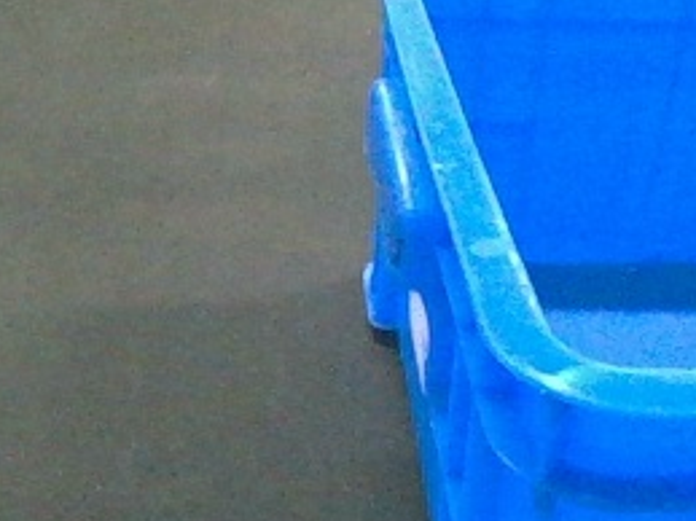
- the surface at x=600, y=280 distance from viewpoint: 557 mm
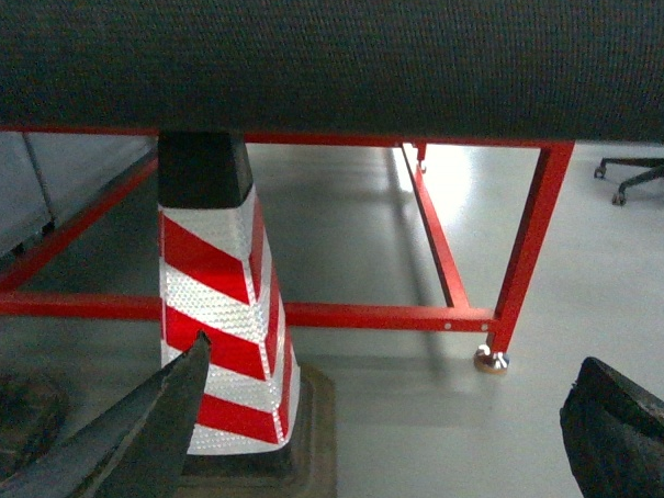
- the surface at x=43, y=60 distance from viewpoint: 135 mm
